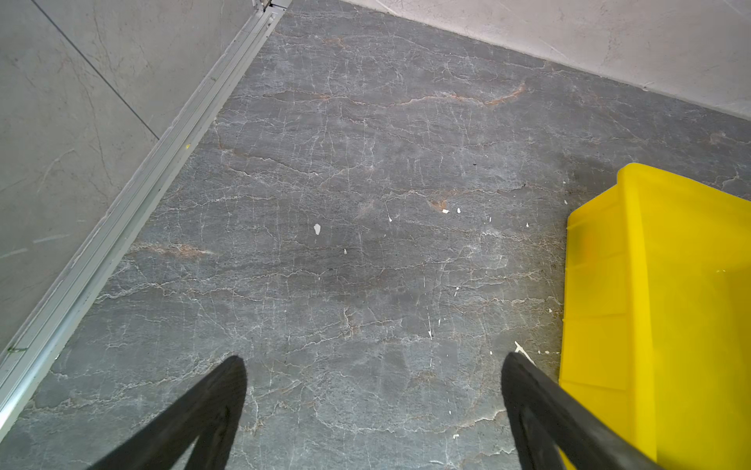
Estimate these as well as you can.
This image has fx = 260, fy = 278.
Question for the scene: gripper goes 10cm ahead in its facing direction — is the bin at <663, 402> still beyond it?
No.
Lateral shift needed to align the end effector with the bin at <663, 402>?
Right by 24.3cm.
